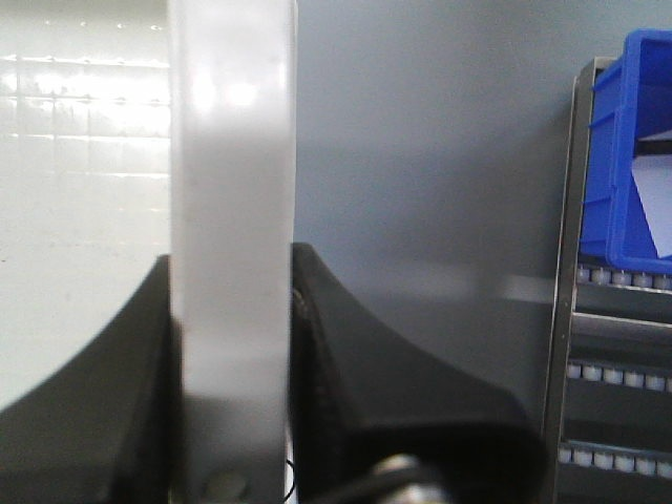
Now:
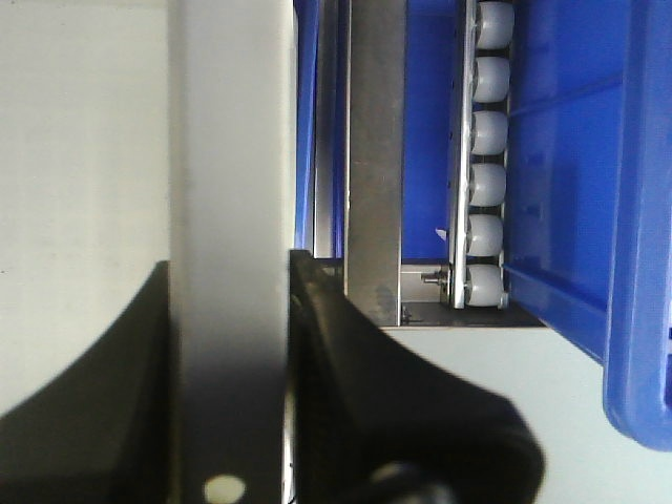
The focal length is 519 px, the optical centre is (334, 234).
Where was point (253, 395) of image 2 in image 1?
moved
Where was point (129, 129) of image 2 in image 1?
[119, 191]
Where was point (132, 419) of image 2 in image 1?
on the gripper
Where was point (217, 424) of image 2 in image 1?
moved
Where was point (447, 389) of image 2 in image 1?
on the gripper
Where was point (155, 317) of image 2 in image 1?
on the gripper
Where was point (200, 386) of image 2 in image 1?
moved
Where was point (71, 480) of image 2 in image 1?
on the gripper
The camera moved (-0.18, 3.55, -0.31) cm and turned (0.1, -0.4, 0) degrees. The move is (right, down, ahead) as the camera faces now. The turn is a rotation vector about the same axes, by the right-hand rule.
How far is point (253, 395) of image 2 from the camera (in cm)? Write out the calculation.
In image 1: it moved, so can't triangulate
Estimated depth ≈ 8.7 cm
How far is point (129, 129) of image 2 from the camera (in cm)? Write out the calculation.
In image 1: (119, 191)
Lens distortion: small
With the camera's turn undone = (119, 191) rotated by (-0.1, 0.4, 0) degrees = (123, 192)
Parallax in y = 192 - 129 = 63 px
Pixels from centre = 192 - 234 = -42 px
Depth = (focal length · move down - pixels from centre · move ahead) / parallax = (519 · 3.55 - (-42) · (-0.31)) / 63 = (1842.45 - 13.02) / 63 = 1829.43 / 63 = 29.0 cm
